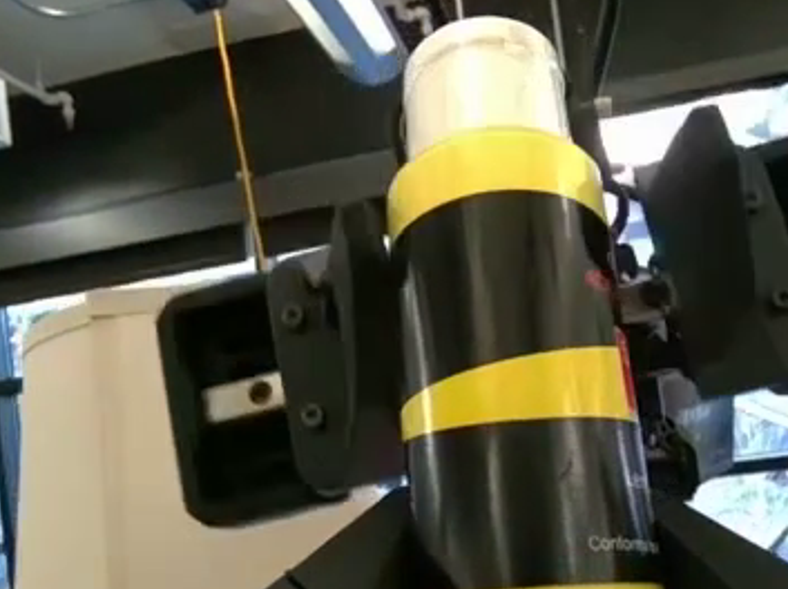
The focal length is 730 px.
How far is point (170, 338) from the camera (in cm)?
18.2
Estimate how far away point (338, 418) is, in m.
0.16
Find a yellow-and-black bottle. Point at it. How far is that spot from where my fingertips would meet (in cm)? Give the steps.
Where the fingertips would meet: pixel (524, 519), depth ≈ 11.0 cm
Yellow-and-black bottle: pixel (516, 367), depth ≈ 9.0 cm
Ahead = object depth − fingertip depth = 9.0 − 11.0 = -2.0 cm
Right of the fingertips ≈ -0.3 cm
Down from the fingertips ≈ -2.2 cm
Total distance = √(ahead² + right² + down²) = √((-2.0)² + (-0.3)² + (-2.2)²) = 3.0 cm
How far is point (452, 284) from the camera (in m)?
0.10
